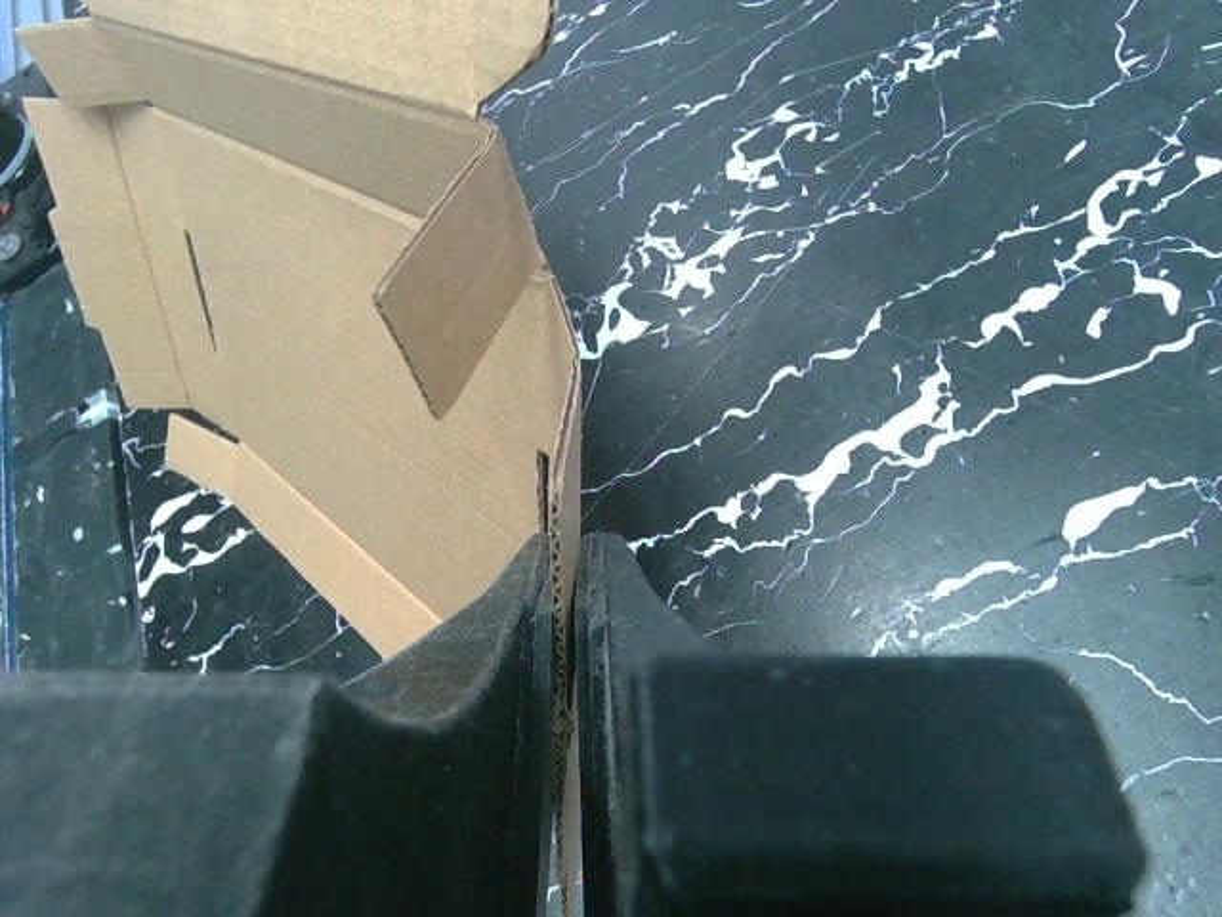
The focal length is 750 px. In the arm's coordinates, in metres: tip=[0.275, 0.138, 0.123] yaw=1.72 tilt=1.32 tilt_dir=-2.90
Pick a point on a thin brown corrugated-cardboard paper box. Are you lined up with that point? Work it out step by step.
Thin brown corrugated-cardboard paper box: pixel (294, 228)
Going straight down, the gripper lands at: (684, 648)
Offset right in the image ~ -0.088 m
Offset up in the image ~ 0.106 m
Image right, in the arm's axes = (cos(yaw), sin(yaw)) = (cos(1.72), sin(1.72)) = (-0.149, 0.989)
Image up, in the arm's axes = (-sin(yaw), cos(yaw)) = (-0.989, -0.149)
Move = offset right * image right + offset up * image up = -0.088 * (-0.149, 0.989) + 0.106 * (-0.989, -0.149) = (-0.092, -0.103) m
New position = tip + move = (0.275, 0.138) + (-0.092, -0.103) = (0.183, 0.035) m
Distance to move = sqrt((-0.092)**2 + (-0.103)**2) = 0.138 m
Lined up (within 0.02 m)? 0.138 >= 0.02, so no
